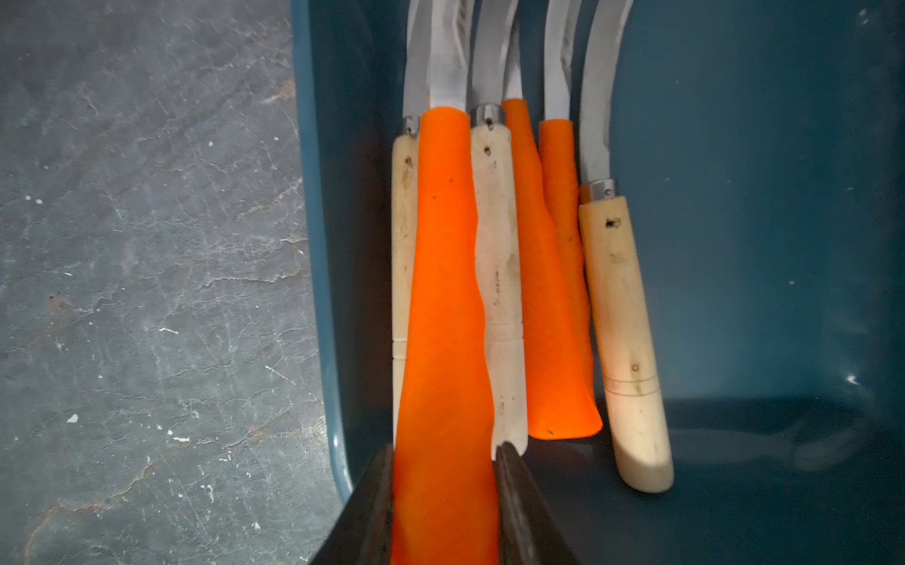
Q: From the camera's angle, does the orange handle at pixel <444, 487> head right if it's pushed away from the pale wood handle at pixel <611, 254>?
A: No.
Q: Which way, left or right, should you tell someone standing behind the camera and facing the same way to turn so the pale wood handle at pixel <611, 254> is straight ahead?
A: Right.
